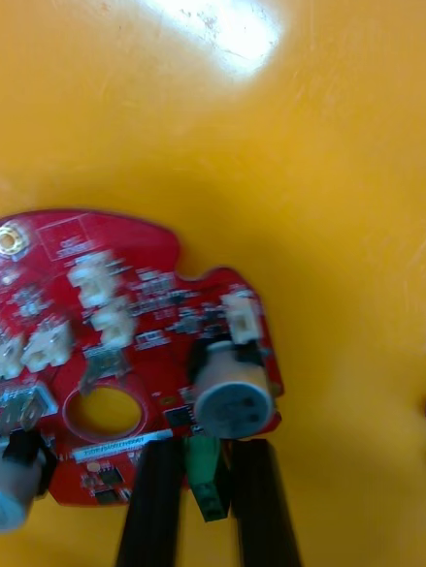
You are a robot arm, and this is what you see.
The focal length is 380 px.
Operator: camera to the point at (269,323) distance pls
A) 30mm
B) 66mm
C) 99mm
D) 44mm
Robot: C
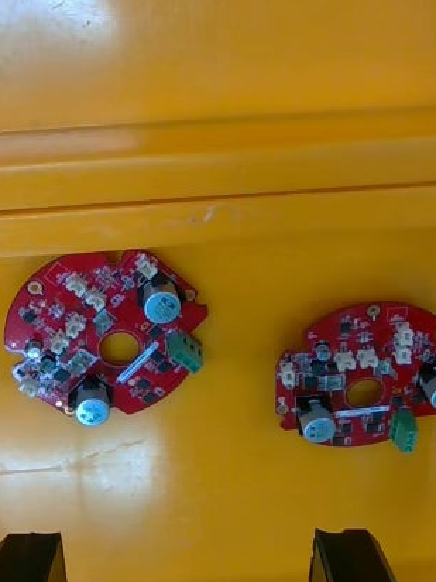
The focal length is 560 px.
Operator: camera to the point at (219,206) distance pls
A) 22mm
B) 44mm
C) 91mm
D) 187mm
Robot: D
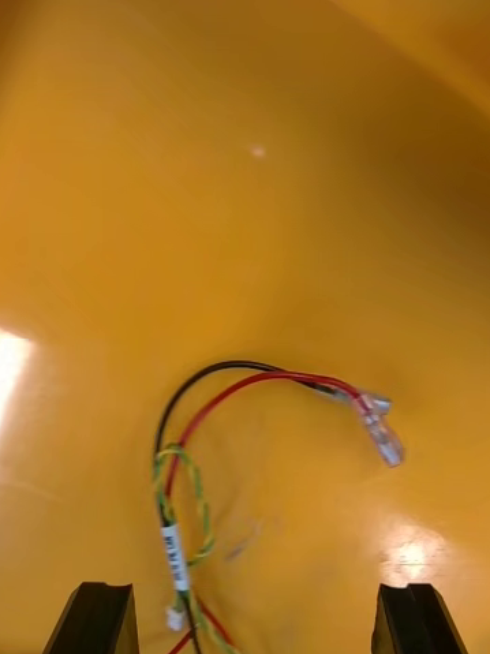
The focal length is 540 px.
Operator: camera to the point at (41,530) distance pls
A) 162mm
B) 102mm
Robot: A
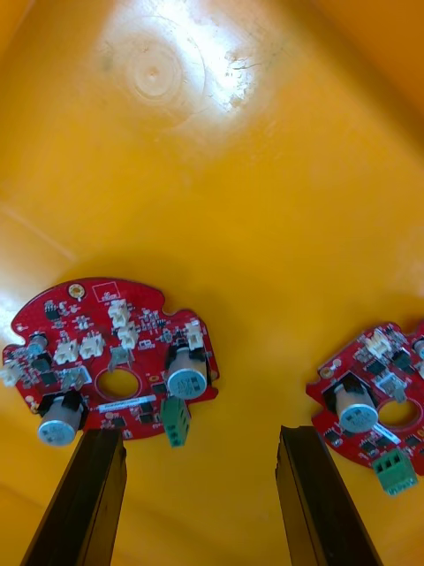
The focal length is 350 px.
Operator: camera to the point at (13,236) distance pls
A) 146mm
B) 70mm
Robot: A
